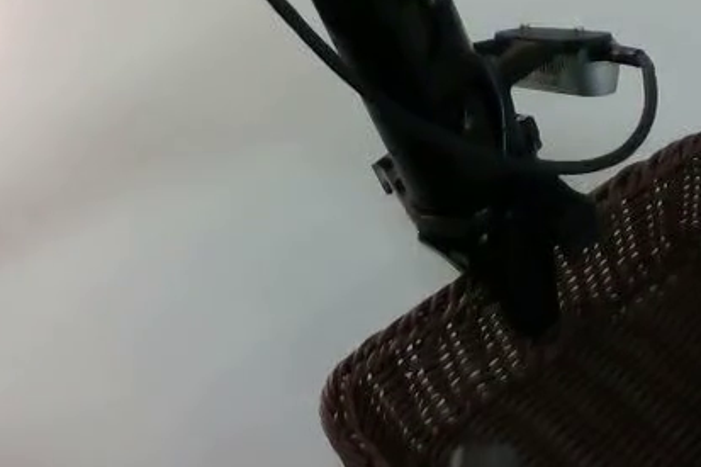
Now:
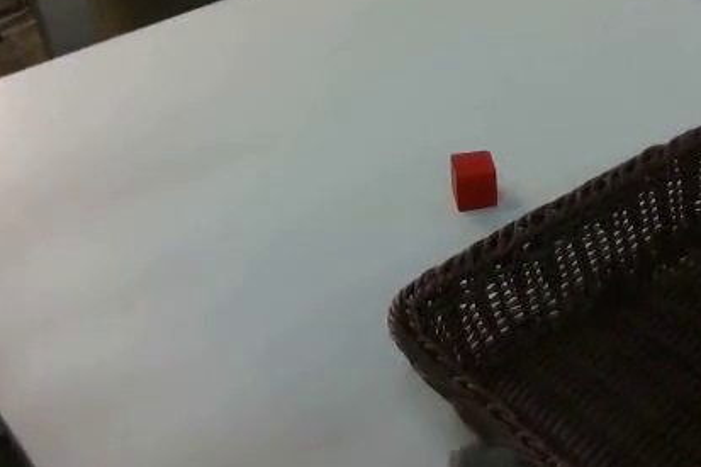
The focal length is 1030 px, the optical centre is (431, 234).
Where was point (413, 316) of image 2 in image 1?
[348, 405]
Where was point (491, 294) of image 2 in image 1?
[442, 356]
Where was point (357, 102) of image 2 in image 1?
[308, 64]
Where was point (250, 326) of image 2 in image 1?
[180, 370]
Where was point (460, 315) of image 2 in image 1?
[406, 384]
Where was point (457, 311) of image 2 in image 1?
[402, 381]
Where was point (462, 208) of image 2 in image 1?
hidden
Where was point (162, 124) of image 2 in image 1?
[89, 94]
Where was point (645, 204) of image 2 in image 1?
[620, 233]
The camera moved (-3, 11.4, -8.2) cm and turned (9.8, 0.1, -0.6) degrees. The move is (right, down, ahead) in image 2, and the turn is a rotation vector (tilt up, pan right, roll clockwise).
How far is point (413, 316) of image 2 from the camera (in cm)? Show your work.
In image 1: (348, 405)
Lens distortion: small
With the camera's turn undone = (348, 405) rotated by (-9.8, -0.1, 0.6) degrees = (340, 592)
Disparity in y = 592 − 316 = 276 px
Pixels from centre = 592 − 234 = 358 px
Depth = (focal length × move down − pixels from centre × move ahead) / disparity = (1030 × 11.4 − 358 × (-8.2)) / 276 = (11742 − (-2935.6)) / 276 = 14677.6 / 276 = 53.2 cm
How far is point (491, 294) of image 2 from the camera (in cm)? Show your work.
In image 1: (442, 356)
Lens distortion: small
With the camera's turn undone = (442, 356) rotated by (-9.8, -0.1, 0.6) degrees = (438, 540)
Disparity in y = 540 − 294 = 246 px
Pixels from centre = 540 − 234 = 306 px
Depth = (focal length × move down − pixels from centre × move ahead) / disparity = (1030 × 11.4 − 306 × (-8.2)) / 246 = (11742 − (-2509.2)) / 246 = 14251.2 / 246 = 57.9 cm
